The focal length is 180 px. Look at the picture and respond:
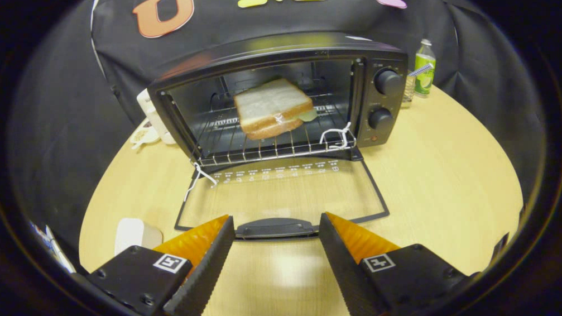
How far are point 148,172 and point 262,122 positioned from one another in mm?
318

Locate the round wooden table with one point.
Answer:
(446, 184)

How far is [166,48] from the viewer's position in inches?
20.64

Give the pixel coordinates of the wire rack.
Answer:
(273, 145)

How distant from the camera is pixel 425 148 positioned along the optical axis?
276mm

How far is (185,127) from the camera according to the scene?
242 mm

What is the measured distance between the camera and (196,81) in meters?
0.181

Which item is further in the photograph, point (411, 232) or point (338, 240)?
point (411, 232)

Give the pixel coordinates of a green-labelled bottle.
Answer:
(424, 68)

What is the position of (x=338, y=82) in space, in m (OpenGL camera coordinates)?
(0.093, 0.137, -0.259)

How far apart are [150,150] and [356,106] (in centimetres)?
49.2

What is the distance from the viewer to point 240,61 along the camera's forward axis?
0.164 m

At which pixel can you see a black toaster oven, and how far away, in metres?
[379, 106], 0.212 metres

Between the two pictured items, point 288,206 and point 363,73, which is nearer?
point 363,73

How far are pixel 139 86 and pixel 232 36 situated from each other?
1.720ft

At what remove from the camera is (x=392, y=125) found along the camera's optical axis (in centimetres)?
23.1

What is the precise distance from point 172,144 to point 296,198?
0.348m

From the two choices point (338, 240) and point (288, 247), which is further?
point (288, 247)

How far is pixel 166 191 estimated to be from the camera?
29.2 cm

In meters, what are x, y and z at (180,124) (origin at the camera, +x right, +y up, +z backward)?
(-0.146, 0.056, -0.234)

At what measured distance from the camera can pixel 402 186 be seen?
23.1cm
